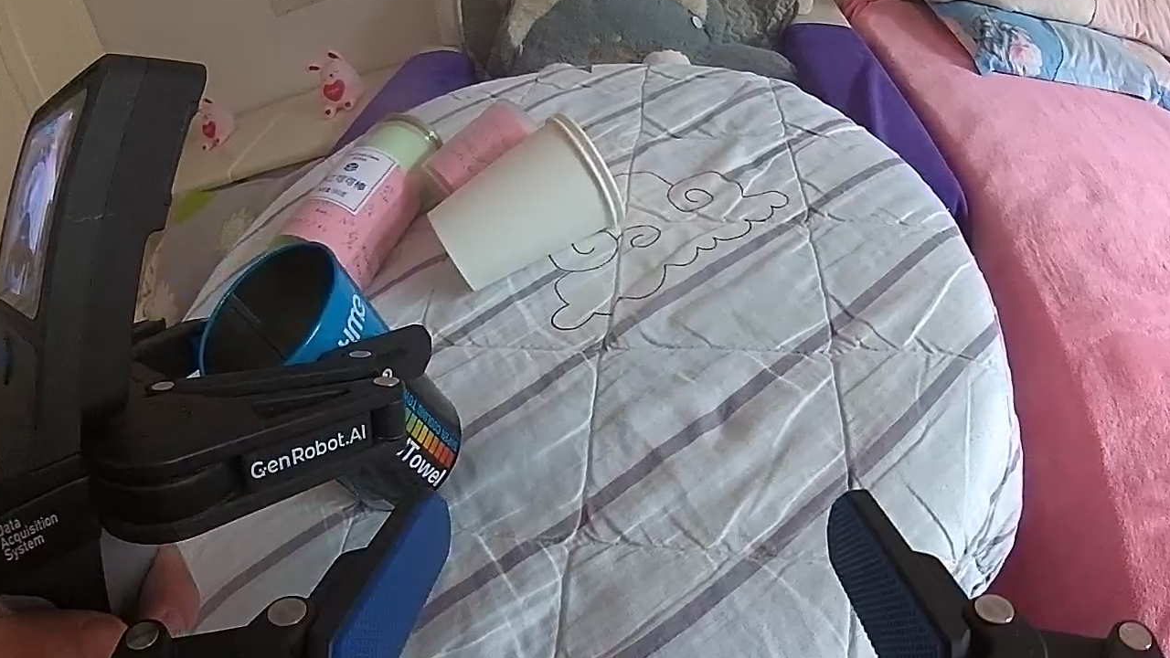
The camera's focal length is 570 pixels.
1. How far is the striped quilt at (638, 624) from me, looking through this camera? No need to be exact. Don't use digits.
nineteen centimetres
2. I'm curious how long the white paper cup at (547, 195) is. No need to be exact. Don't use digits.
nine centimetres
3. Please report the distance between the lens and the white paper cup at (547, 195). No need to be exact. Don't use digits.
twenty-eight centimetres
